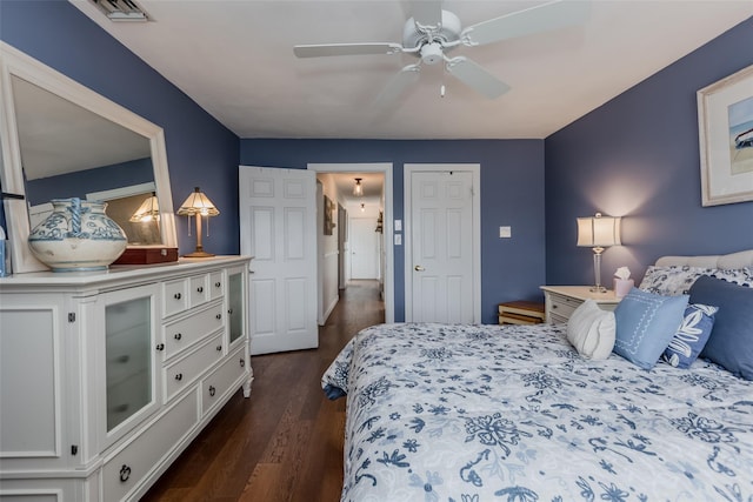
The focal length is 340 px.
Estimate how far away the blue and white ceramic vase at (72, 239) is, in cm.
134.9
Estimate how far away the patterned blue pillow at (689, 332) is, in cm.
142.6
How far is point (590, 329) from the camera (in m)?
1.486
